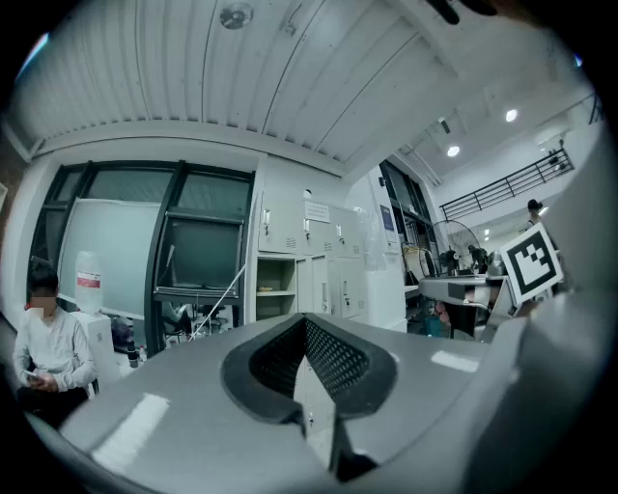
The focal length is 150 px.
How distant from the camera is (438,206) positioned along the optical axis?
16.605ft

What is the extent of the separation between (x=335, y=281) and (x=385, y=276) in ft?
1.762

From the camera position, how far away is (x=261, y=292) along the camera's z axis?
0.824 meters

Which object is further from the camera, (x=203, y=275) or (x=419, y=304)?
(x=419, y=304)

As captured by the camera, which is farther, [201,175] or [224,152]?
[201,175]

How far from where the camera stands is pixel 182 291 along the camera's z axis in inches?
42.37

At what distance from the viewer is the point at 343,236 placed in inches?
45.63

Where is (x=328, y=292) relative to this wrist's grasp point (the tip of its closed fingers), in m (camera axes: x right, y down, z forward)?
(0.100, 0.182, 0.595)

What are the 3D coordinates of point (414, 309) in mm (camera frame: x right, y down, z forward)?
(1498, 885, 1667)

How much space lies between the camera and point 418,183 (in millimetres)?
5173

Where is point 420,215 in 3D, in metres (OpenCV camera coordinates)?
(3.769, -1.012, 4.084)

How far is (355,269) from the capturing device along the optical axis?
1134 mm

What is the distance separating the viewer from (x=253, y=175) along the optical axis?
68.60 inches

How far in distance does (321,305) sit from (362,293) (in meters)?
0.542

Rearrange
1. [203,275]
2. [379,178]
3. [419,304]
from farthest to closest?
1. [379,178]
2. [419,304]
3. [203,275]

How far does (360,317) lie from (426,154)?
6.327 meters

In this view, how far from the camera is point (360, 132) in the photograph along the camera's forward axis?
1.488 metres

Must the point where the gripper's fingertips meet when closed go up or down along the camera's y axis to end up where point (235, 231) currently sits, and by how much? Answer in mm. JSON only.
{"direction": "up", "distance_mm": 222}

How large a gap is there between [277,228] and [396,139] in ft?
5.383

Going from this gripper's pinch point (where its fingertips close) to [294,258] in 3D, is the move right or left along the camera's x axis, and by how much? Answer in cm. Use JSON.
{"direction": "left", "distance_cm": 9.2}

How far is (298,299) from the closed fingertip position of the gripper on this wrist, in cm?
81.5

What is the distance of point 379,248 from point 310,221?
1035mm

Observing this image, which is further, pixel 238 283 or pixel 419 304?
pixel 419 304

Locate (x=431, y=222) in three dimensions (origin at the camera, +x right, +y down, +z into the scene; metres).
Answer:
(4.827, -0.921, 4.638)

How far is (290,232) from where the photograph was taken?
0.950m

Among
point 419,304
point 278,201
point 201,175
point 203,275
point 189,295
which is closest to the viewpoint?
point 278,201

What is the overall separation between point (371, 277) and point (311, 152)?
1712mm
